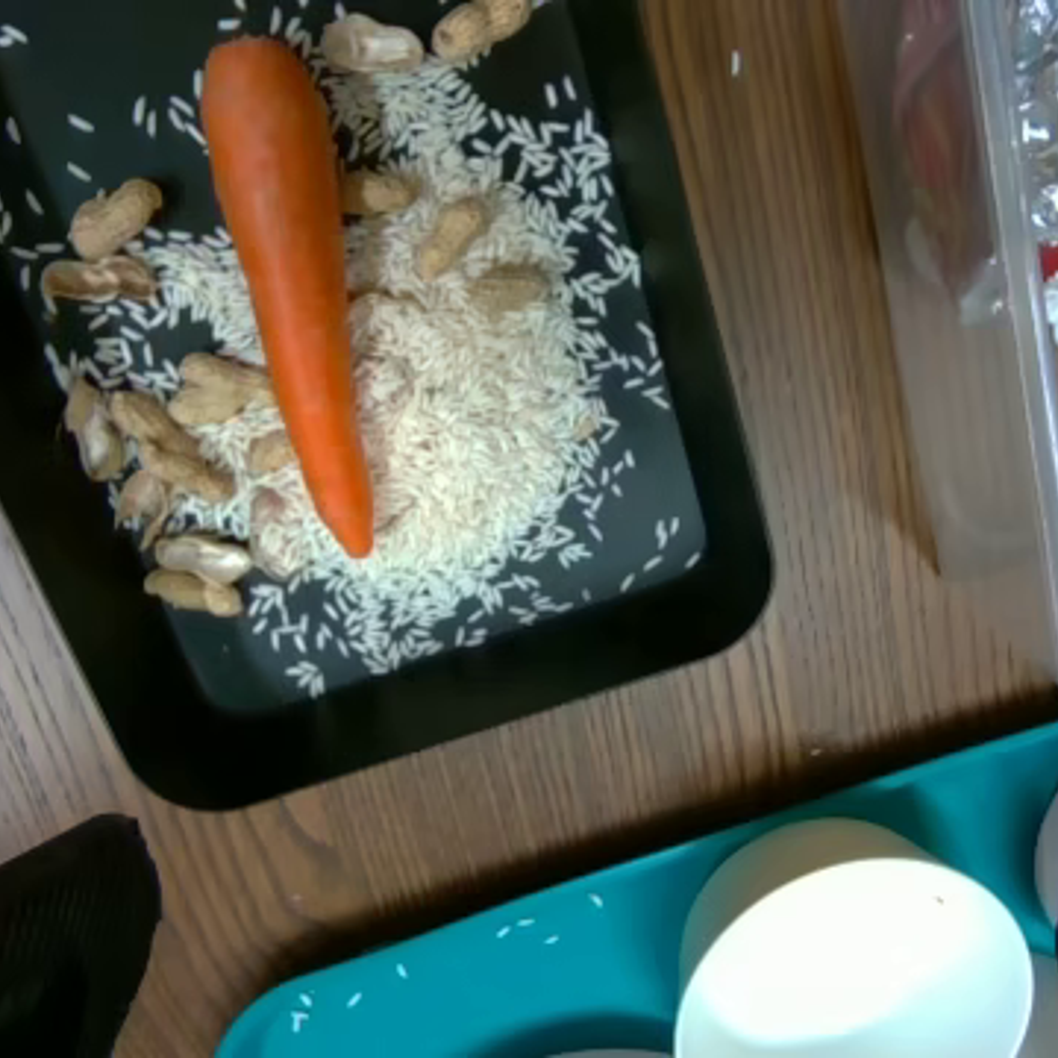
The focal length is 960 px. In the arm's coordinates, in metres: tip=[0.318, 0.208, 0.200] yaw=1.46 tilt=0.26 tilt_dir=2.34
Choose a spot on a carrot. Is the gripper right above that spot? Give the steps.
Carrot: at (265, 113)
Going straight down, the gripper lands at: (500, 478)
Gap right in the picture ≈ -0.055 m
Gap up in the picture ≈ 0.096 m
Picture right, in the arm's axes = (cos(yaw), sin(yaw)) = (cos(1.46), sin(1.46)) = (0.111, 0.994)
Picture up, in the arm's axes = (-sin(yaw), cos(yaw)) = (-0.994, 0.111)
Move = gap right * picture right + gap up * picture up = -0.055 * (0.111, 0.994) + 0.096 * (-0.994, 0.111) = (-0.102, -0.044) m
Target = tip + move = (0.318, 0.208) + (-0.102, -0.044) = (0.216, 0.164) m
Distance to move = sqrt((-0.102)^2 + (-0.044)^2) = 0.111 m
Lined up (within 0.02 m)? 0.111 >= 0.02, so no
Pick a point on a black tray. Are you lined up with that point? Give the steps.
Black tray: at (227, 745)
Going straight down, the gripper lands at: (500, 478)
Gap right in the picture ≈ -0.084 m
Gap up in the picture ≈ -0.080 m
Picture right, in the arm's axes = (cos(yaw), sin(yaw)) = (cos(1.46), sin(1.46)) = (0.111, 0.994)
Picture up, in the arm's axes = (-sin(yaw), cos(yaw)) = (-0.994, 0.111)
Move = gap right * picture right + gap up * picture up = -0.084 * (0.111, 0.994) + (-0.080) * (-0.994, 0.111) = (0.070, -0.092) m
Target = tip + move = (0.318, 0.208) + (0.070, -0.092) = (0.388, 0.116) m
Distance to move = sqrt(0.070^2 + (-0.092)^2) = 0.116 m
Lined up (within 0.02 m)? 0.116 >= 0.02, so no
